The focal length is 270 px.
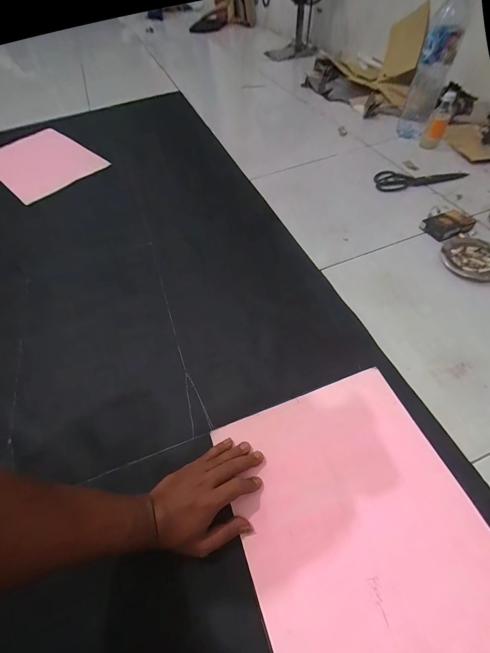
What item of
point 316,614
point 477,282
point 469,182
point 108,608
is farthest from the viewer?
point 469,182

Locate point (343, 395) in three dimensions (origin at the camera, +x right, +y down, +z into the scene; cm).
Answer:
(15.7, 10.9, 43.3)

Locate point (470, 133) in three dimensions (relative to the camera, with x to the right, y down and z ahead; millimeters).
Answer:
(700, -600, 847)

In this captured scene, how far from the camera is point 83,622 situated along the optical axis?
0.325 metres

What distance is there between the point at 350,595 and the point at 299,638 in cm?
7.0

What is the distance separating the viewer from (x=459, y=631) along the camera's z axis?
287mm

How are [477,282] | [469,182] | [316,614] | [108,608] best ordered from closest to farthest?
[316,614], [108,608], [477,282], [469,182]

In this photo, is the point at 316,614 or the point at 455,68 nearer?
the point at 316,614

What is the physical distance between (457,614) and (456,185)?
2.730 feet

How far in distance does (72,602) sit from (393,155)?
1.187 meters

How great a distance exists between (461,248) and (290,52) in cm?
143.4

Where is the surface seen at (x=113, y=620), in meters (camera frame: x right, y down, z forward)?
(-0.159, 0.356, 0.330)

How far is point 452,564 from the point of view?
319mm

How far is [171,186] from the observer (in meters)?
1.078

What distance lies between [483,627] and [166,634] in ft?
1.153

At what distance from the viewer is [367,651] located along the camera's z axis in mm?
284

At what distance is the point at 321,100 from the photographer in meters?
1.058

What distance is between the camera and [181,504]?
32.1 centimetres

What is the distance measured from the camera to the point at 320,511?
0.359 m

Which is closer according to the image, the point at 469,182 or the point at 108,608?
the point at 108,608

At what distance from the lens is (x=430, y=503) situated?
35.5 centimetres

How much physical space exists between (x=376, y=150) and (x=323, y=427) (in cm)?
84.5

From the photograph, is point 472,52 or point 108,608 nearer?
point 108,608
